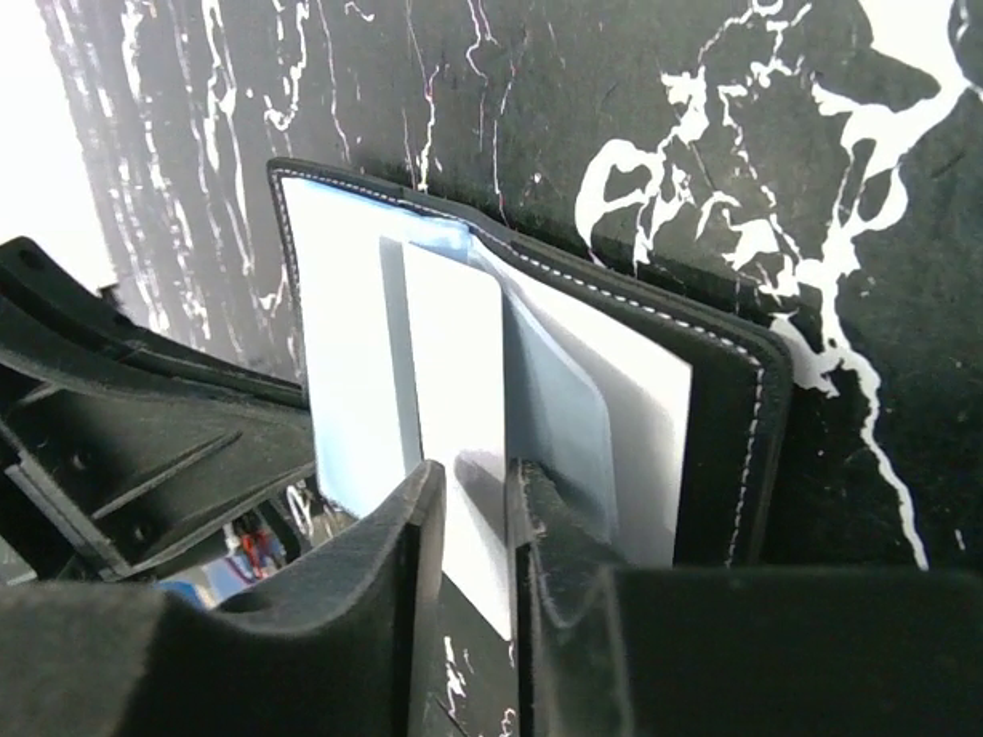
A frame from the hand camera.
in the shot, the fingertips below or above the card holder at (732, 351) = below
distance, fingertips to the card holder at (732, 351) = 0.07 meters
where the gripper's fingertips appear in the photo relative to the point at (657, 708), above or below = above
